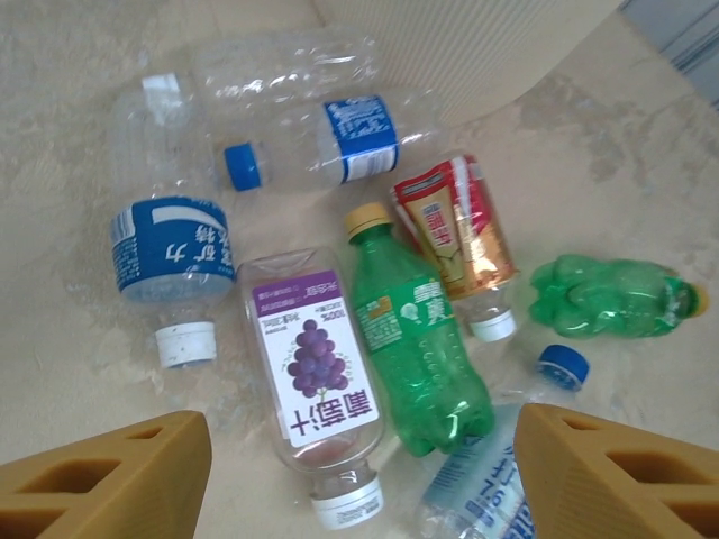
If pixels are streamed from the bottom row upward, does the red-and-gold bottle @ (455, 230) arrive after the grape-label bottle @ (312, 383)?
yes
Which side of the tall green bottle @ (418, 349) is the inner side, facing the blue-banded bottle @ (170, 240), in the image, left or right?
left
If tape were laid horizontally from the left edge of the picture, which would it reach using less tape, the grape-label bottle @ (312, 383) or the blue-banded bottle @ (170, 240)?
the blue-banded bottle
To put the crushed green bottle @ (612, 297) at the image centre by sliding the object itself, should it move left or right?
left
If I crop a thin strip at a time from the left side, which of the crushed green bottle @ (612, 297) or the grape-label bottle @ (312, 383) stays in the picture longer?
the crushed green bottle
